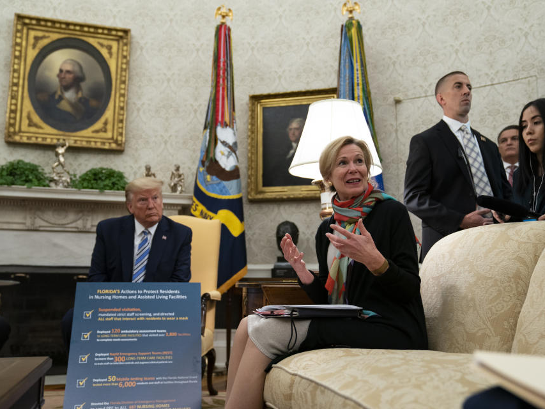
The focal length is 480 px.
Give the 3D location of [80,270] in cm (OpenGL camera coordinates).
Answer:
(-179, -62, -450)

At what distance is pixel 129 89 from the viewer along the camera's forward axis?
5098mm

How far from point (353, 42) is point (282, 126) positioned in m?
1.07

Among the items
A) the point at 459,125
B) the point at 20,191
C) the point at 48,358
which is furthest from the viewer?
the point at 20,191

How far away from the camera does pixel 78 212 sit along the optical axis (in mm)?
4631

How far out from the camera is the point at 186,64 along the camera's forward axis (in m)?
5.16

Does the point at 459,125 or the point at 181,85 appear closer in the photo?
the point at 459,125

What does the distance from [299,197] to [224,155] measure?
87 centimetres

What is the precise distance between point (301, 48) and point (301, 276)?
3612mm

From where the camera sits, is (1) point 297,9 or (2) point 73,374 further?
(1) point 297,9

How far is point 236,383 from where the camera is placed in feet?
5.43

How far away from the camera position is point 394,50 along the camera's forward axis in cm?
479

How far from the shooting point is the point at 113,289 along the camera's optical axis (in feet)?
7.96

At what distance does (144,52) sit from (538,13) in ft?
12.7

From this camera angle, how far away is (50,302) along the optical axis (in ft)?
15.0

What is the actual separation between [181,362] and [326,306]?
1.01m

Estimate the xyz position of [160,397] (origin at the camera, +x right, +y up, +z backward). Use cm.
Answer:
(-53, -91, -225)

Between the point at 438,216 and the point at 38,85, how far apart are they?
4.23 metres

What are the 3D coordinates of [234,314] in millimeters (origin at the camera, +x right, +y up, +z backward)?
(-375, -1092, -4768)

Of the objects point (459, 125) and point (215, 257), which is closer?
point (459, 125)

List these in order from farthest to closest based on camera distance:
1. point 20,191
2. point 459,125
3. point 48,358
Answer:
point 20,191
point 459,125
point 48,358

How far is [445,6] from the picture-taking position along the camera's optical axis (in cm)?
467

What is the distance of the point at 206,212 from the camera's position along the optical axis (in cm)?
439
